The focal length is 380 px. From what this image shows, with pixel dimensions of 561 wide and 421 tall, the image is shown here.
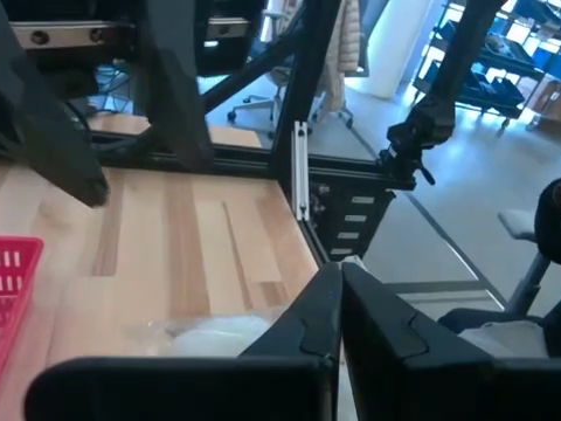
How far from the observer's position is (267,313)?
1.306ft

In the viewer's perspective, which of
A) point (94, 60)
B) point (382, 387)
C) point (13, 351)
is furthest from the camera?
point (13, 351)

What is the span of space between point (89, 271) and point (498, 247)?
2.48 m

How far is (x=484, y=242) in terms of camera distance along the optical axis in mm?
2299

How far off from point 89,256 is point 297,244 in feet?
0.80

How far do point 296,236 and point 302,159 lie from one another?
126 millimetres

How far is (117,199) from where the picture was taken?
50.0 cm

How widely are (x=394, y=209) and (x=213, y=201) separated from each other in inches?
80.07

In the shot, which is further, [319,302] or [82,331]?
[82,331]

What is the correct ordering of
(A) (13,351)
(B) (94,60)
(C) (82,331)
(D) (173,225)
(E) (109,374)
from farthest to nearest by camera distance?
(D) (173,225), (C) (82,331), (A) (13,351), (B) (94,60), (E) (109,374)

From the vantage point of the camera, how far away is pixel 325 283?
89 millimetres

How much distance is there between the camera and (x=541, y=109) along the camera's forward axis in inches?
182.06

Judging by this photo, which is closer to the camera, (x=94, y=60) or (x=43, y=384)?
(x=43, y=384)

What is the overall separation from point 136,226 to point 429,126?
48.2 centimetres

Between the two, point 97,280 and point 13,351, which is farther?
point 97,280

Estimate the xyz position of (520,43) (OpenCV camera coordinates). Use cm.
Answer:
(294.1, -204.4, 439.8)

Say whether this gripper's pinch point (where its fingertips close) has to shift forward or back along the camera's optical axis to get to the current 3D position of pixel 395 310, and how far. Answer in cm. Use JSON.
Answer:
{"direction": "back", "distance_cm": 3.5}

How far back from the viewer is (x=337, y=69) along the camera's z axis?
2833mm

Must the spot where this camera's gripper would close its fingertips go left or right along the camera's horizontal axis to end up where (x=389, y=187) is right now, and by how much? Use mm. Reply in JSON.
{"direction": "right", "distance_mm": 188}

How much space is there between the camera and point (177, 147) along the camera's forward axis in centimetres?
14.7

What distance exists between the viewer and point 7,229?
0.42m

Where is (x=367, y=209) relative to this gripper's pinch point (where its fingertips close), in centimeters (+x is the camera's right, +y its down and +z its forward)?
(14.8, -2.1, 60.4)

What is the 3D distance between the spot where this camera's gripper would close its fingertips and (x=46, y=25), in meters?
0.14

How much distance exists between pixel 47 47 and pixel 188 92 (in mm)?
60

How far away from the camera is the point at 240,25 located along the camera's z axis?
196 millimetres

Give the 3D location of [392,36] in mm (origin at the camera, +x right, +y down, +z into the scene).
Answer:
(1172, -1819, 3886)

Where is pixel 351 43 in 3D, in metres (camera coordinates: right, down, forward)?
(0.518, -1.214, 2.730)
